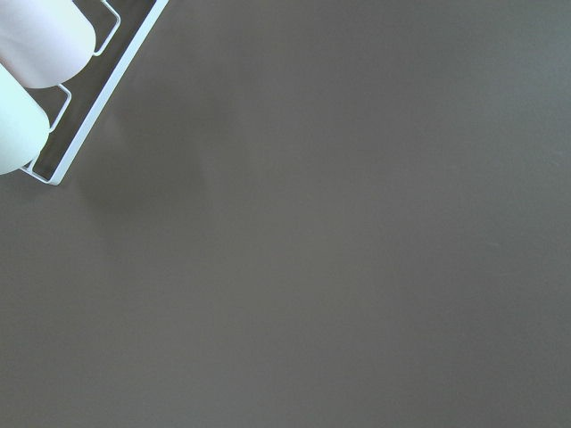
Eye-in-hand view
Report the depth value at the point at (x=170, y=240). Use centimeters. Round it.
33 centimeters
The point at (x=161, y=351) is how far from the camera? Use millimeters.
324 millimeters
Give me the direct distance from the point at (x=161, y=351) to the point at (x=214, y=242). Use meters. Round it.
0.09 meters
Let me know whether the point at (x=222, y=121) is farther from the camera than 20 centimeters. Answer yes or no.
yes
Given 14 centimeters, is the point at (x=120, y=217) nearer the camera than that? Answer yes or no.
no
